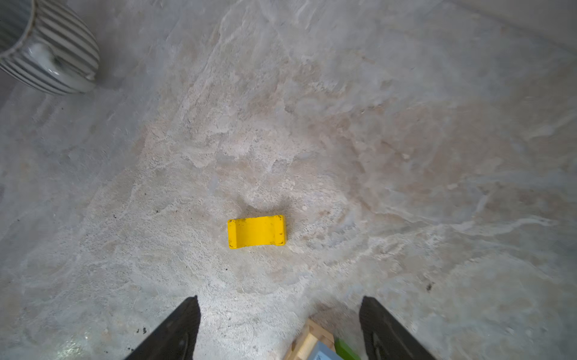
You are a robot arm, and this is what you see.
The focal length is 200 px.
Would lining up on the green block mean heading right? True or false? True
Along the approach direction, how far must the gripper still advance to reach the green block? About 5.2 centimetres
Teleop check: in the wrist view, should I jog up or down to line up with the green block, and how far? Down 13.1 centimetres
